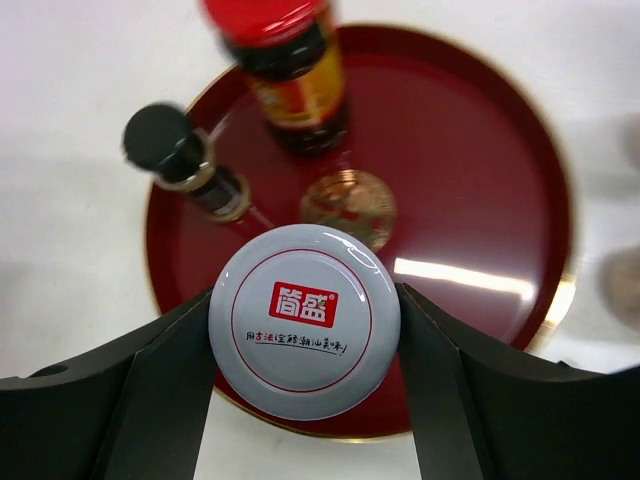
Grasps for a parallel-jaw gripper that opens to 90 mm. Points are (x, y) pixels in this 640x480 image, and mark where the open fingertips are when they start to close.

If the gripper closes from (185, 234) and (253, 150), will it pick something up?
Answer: No

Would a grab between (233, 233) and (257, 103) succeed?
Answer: No

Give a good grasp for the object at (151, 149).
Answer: [[145, 196], [216, 120]]

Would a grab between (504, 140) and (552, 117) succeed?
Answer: Yes

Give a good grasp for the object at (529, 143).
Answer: [[473, 111], [557, 118]]

